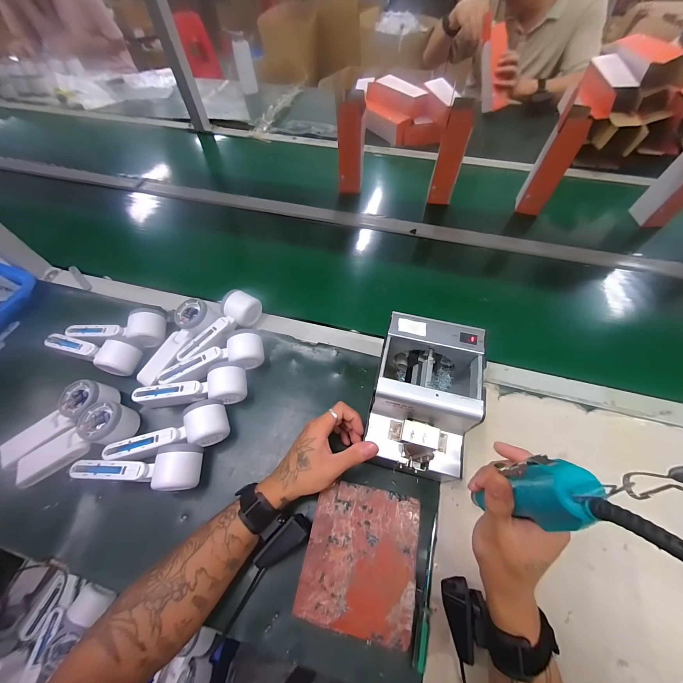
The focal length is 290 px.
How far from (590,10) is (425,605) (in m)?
1.60

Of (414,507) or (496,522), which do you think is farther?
(414,507)

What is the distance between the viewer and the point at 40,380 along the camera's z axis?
1.872 ft

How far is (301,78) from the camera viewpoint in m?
1.59

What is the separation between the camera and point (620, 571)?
36.9cm

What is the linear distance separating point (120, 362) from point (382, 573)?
50.6 centimetres

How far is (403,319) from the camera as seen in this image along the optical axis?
381 mm

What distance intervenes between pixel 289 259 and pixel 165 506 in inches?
45.87

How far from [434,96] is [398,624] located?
45.43 inches

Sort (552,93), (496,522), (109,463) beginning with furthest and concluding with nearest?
(552,93), (109,463), (496,522)

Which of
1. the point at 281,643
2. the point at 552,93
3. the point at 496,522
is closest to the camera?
the point at 496,522

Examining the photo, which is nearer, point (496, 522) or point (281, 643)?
point (496, 522)

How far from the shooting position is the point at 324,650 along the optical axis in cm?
33.6

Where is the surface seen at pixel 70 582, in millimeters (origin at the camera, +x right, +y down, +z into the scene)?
(-507, 452, 542)

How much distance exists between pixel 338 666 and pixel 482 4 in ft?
4.91

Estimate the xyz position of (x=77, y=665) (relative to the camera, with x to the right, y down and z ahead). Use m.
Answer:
(-0.244, 0.300, 0.267)

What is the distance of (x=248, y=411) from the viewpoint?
476mm

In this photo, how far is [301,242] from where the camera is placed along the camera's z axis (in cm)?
135.7

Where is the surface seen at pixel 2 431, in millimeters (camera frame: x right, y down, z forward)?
(-597, 159, 508)

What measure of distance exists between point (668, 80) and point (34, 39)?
2.25 m

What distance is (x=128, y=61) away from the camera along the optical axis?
141.5cm

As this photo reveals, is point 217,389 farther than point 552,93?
No

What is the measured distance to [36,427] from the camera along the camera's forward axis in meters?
0.43
